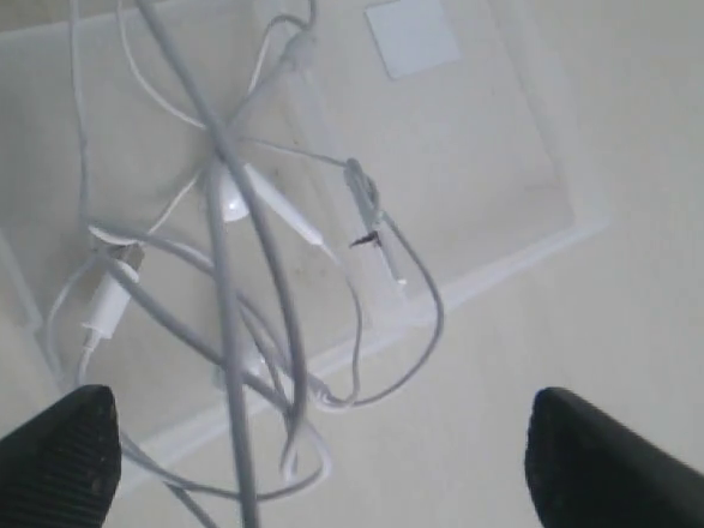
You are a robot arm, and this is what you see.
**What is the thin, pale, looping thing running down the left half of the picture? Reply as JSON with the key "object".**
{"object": "cable"}

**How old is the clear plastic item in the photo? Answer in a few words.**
Can't tell from the photo

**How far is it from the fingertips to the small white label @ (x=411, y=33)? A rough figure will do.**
15 cm

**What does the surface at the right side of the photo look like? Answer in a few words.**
A plain, pale surface

